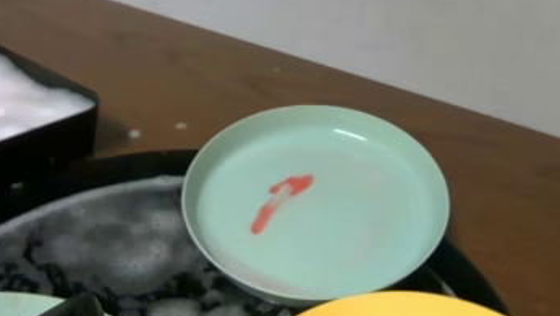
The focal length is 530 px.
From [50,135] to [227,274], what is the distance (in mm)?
181

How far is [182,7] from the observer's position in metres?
0.754

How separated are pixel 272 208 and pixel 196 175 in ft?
0.199

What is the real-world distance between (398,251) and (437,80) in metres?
0.325

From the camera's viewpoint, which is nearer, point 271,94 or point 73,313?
point 73,313

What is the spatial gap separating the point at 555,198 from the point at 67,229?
0.409 m

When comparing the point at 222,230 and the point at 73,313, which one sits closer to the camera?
the point at 73,313

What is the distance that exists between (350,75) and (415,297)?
40.4 cm

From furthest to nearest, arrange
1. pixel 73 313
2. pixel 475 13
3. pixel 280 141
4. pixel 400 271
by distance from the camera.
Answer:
pixel 475 13
pixel 280 141
pixel 400 271
pixel 73 313

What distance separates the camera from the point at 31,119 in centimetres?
42.6

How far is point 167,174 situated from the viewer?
0.428m

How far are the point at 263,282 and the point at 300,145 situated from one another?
13.4cm

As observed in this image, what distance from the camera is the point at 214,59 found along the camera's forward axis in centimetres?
65.9

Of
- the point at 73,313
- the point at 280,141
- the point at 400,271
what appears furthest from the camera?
the point at 280,141

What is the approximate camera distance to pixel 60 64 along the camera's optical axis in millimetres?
603

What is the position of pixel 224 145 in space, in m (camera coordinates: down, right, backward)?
(-0.011, -0.042, -0.419)

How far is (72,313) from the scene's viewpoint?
9.3 cm

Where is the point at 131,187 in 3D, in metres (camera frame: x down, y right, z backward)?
(0.021, -0.109, -0.415)

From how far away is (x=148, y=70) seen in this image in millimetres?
611

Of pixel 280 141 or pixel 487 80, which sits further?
pixel 487 80

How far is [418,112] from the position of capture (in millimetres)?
593

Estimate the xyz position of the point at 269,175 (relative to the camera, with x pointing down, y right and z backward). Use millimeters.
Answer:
(13, -7, -410)

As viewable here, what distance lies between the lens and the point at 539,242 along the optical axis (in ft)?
1.333
